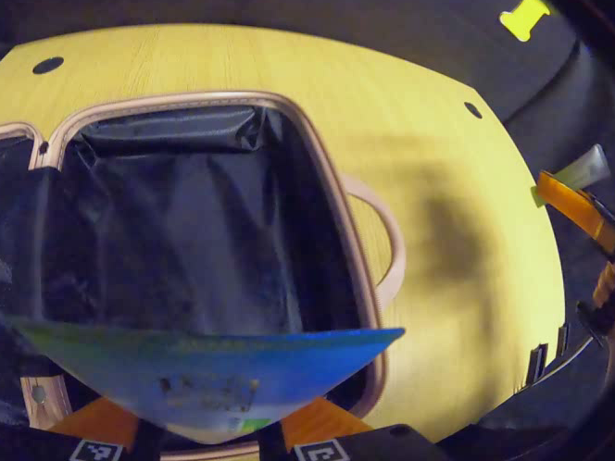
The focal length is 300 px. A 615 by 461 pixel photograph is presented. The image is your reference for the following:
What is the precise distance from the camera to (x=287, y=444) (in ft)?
0.231

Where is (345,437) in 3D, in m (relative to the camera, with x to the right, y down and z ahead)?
(0.019, 0.072, 0.072)

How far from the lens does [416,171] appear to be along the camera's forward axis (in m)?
0.368

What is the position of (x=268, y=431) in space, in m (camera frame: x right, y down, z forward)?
(-0.007, 0.080, 0.082)

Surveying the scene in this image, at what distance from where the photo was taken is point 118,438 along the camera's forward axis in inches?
2.26

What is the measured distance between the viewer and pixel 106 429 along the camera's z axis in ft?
0.200

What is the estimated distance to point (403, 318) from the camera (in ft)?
0.956

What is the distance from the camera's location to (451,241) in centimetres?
35.7

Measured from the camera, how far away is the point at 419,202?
35.2 centimetres

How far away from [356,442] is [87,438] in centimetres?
8.5

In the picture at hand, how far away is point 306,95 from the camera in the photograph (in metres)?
0.348

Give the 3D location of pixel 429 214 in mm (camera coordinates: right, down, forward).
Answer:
(157, -23, 354)

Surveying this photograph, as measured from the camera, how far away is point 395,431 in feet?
0.249
